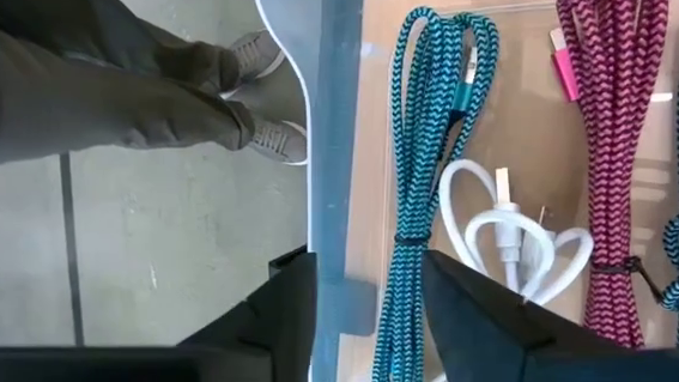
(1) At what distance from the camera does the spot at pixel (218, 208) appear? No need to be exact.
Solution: 50 inches
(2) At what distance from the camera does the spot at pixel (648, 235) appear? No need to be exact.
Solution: 5 inches
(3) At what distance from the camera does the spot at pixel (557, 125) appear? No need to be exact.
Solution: 6 inches
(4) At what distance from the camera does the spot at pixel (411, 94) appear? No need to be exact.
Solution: 6 inches
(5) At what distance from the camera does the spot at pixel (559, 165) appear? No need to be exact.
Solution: 6 inches
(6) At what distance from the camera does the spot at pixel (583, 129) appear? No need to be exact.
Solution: 5 inches
